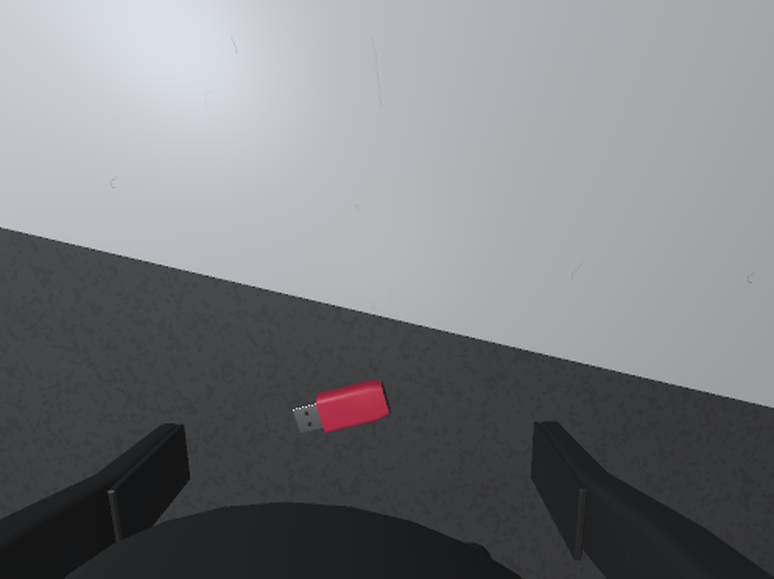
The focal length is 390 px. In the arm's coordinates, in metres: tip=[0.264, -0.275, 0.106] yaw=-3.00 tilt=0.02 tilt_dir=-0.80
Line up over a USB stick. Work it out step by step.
USB stick: pixel (343, 408)
Going straight down, the gripper lands at: (376, 352)
Offset right in the image ~ -0.014 m
Offset up in the image ~ -0.023 m
Image right, in the arm's axes = (cos(yaw), sin(yaw)) = (cos(-3.00), sin(-3.00)) = (-0.990, -0.141)
Image up, in the arm's axes = (-sin(yaw), cos(yaw)) = (0.141, -0.990)
Move = offset right * image right + offset up * image up = -0.014 * (-0.990, -0.141) + (-0.023) * (0.141, -0.990) = (0.011, 0.025) m
Goal = tip + move = (0.264, -0.275) + (0.011, 0.025) = (0.275, -0.250) m
Distance to move = sqrt(0.011**2 + 0.025**2) = 0.027 m
Already lined up (within 0.02 m)? 0.027 >= 0.02, so no
